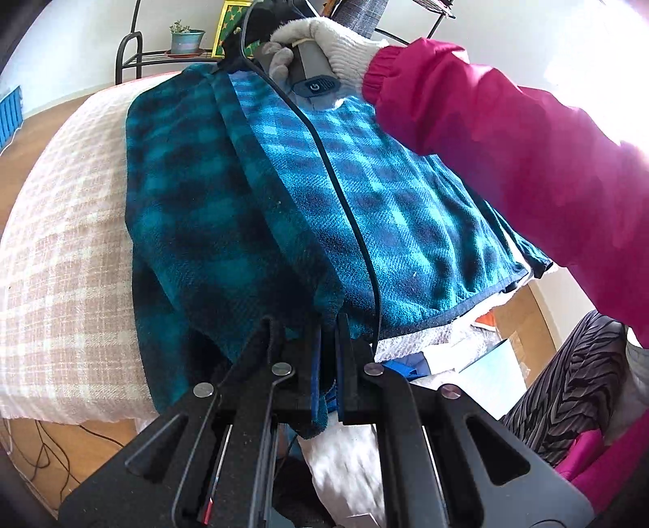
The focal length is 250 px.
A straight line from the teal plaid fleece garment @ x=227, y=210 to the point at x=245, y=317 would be 0.08 m long.
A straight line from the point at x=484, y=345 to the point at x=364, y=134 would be 0.73 m long.
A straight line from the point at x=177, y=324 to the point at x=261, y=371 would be 0.10 m long.
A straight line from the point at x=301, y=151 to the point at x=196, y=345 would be 0.24 m long.
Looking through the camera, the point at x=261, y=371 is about 0.07 m away.
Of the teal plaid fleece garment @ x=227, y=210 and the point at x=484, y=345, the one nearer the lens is the teal plaid fleece garment @ x=227, y=210.
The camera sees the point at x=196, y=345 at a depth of 0.13 m.
